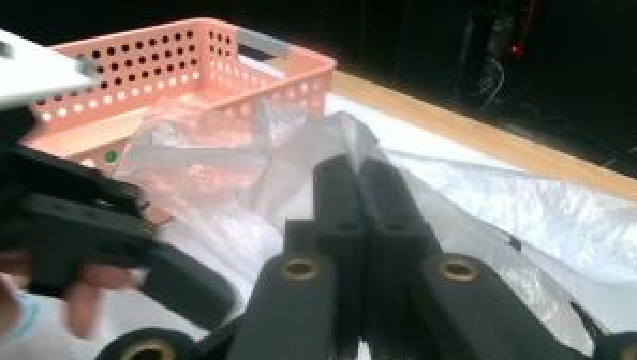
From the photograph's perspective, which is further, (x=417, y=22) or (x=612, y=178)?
(x=417, y=22)

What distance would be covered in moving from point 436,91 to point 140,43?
1.330m

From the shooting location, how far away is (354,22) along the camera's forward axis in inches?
57.66

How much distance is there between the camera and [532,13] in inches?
72.21

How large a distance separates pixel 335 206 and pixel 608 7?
1.837 m

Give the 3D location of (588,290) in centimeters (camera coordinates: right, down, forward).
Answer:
(16.2, 6.6, 28.0)

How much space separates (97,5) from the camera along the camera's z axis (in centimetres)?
98.5

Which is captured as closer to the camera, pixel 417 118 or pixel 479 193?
pixel 479 193

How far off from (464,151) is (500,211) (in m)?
0.124

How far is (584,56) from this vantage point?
1.653 m

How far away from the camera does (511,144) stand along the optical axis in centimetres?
48.2

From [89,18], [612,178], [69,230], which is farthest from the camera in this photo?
[89,18]

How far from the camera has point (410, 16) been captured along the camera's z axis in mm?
1392

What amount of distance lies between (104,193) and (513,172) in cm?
28.6

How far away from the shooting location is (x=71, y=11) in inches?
37.28

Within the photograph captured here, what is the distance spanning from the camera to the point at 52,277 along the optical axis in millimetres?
174

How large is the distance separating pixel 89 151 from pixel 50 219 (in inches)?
4.86

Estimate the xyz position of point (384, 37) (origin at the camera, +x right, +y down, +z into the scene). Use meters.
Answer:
(0.204, -0.439, 1.439)

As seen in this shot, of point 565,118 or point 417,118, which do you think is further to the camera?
point 565,118

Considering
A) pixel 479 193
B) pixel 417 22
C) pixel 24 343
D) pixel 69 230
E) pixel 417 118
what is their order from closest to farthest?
pixel 69 230
pixel 24 343
pixel 479 193
pixel 417 118
pixel 417 22

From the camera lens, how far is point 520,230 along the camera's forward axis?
32.1cm

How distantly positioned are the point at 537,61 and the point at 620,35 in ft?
1.144

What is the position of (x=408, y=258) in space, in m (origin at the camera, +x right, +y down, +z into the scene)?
(0.015, 0.013, 0.079)
